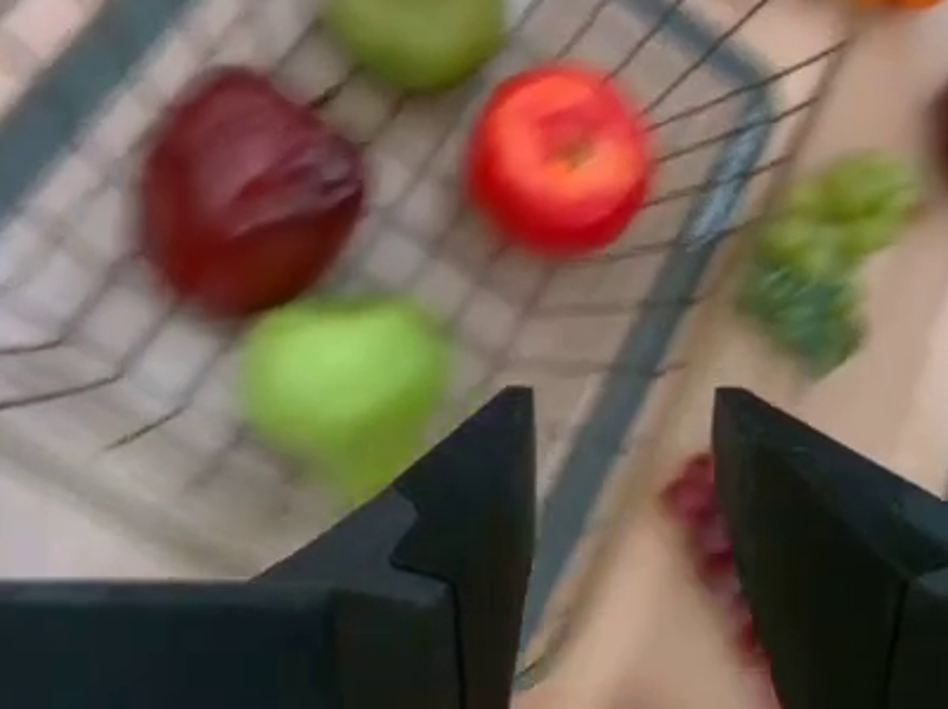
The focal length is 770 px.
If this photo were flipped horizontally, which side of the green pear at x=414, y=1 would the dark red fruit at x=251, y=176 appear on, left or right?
Right
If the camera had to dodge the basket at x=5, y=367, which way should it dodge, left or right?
Right
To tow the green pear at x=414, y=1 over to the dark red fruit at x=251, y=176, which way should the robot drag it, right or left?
Left
